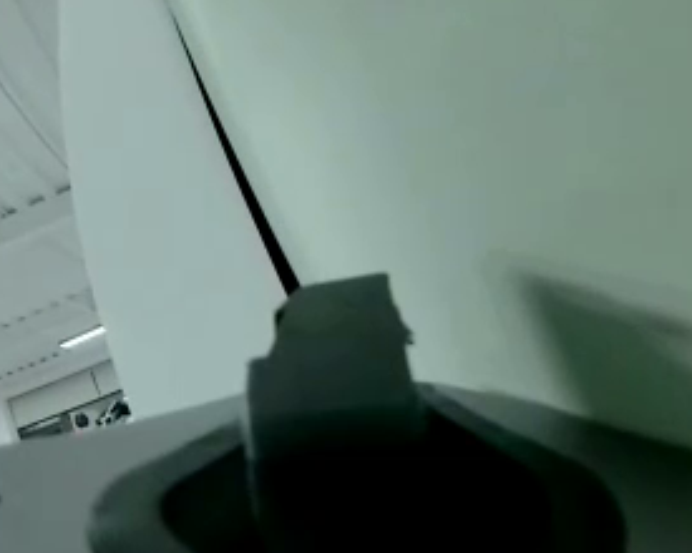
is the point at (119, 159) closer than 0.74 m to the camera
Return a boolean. true
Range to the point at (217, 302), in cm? 41.9
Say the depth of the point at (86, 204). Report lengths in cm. 43.6
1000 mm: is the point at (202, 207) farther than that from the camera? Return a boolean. false
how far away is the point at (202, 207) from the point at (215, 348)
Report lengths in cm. 16.8
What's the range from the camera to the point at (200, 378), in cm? 39.9
